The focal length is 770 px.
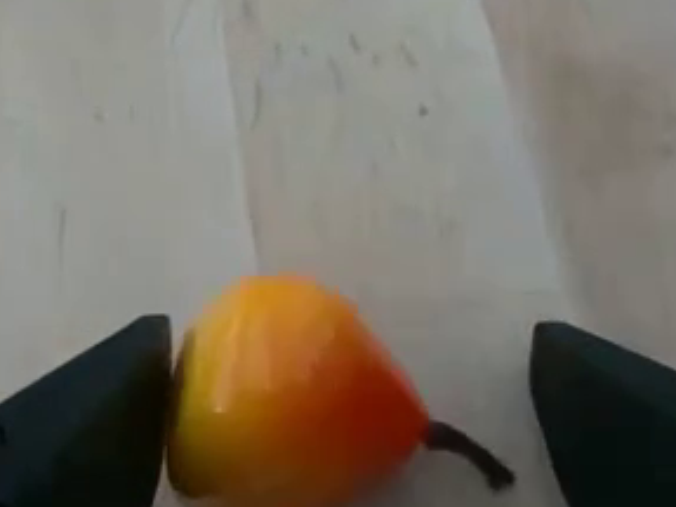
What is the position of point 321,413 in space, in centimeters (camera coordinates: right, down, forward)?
(-0.2, 1.9, 9.0)

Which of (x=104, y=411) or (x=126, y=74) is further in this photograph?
(x=126, y=74)

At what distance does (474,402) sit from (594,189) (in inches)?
1.54

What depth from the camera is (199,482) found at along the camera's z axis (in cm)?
9.0

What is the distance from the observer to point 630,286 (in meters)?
0.117

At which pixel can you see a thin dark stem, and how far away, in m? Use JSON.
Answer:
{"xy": [469, 449], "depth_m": 0.109}

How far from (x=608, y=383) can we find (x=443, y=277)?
0.110 feet

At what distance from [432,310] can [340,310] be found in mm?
23

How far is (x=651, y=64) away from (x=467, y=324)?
56 millimetres

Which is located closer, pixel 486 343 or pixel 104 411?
pixel 104 411

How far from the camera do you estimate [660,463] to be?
8.0 centimetres

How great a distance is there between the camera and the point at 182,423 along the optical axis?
0.298ft

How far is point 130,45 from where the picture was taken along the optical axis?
129 mm

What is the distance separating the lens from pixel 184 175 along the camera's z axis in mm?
122

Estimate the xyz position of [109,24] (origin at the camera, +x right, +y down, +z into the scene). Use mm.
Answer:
(-41, -40, 131)

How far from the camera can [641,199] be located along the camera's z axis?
0.122 m

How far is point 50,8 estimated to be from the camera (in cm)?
13.2
